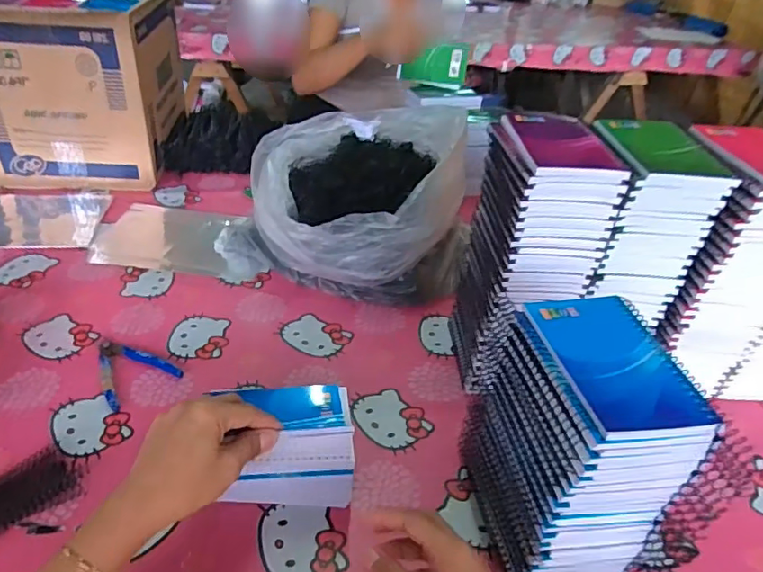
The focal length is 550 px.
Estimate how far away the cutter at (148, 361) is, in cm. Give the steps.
Opposite edges: (100, 376), (184, 376)
Physical size parallel to the image plane ≈ 9.6 cm
Size in pixels = 184 − 100 = 84 px
Depth = focal length × physical size / size in pixels = 550 × 9.6 / 84 = 62.9 cm
